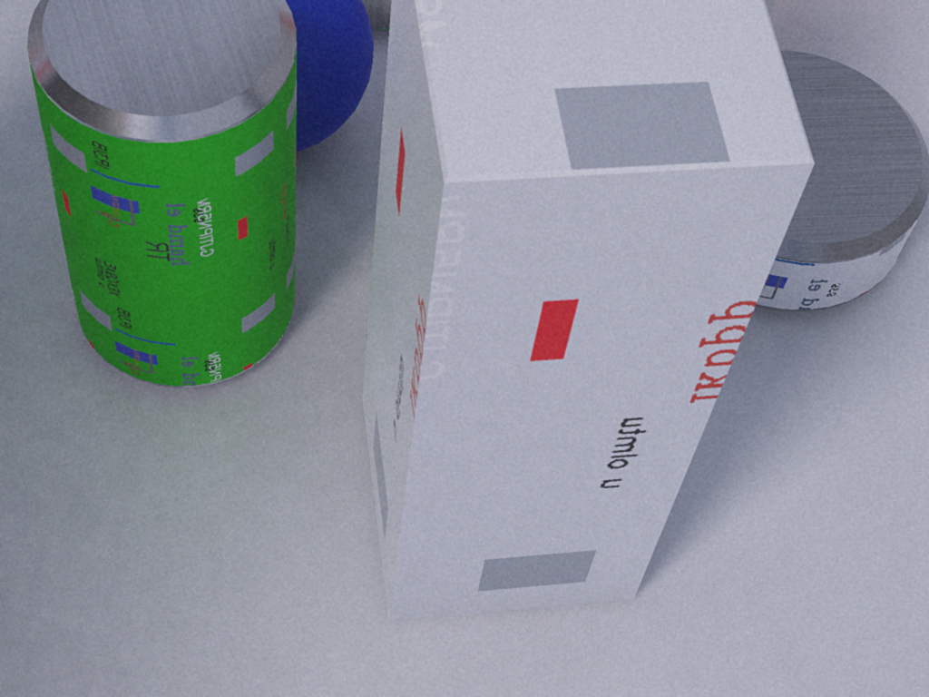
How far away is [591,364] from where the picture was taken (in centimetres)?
36.7

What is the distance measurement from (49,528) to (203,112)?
139 mm

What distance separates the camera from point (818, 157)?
1.738 feet

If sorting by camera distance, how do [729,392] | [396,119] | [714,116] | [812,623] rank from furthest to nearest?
1. [729,392]
2. [812,623]
3. [396,119]
4. [714,116]

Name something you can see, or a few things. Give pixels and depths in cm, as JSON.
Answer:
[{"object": "can", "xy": [172, 177], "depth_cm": 41.8}]

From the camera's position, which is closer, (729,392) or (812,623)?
(812,623)

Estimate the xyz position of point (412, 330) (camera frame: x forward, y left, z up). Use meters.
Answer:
(0.370, 0.011, 0.004)

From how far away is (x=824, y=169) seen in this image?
527 mm

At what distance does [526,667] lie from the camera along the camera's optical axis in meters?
0.47

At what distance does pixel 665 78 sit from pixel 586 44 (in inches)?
0.65

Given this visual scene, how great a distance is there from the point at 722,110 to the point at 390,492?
162 millimetres

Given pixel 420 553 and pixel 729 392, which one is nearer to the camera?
pixel 420 553

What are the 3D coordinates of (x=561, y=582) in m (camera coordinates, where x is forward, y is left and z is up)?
(0.464, -0.026, -0.064)

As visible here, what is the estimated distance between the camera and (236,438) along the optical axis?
0.50m

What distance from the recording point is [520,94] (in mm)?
318

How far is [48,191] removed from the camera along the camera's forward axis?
54.0 cm

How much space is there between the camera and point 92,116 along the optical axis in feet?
1.33

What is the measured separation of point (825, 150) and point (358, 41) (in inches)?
5.86
